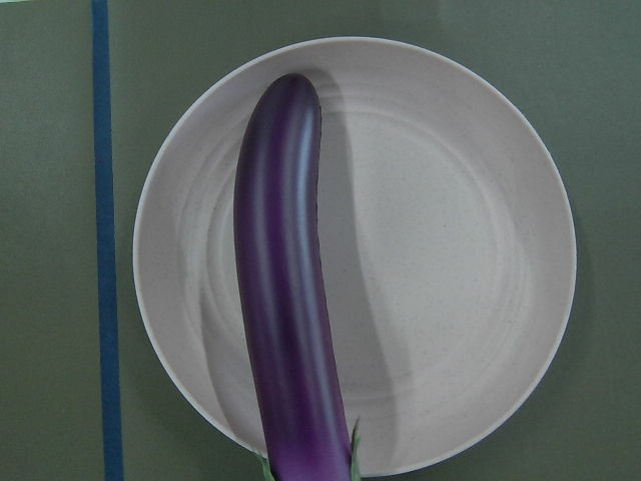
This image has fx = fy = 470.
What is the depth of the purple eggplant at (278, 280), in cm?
22.9
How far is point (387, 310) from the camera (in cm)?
26.1
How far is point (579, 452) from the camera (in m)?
0.256
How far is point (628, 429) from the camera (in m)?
0.259
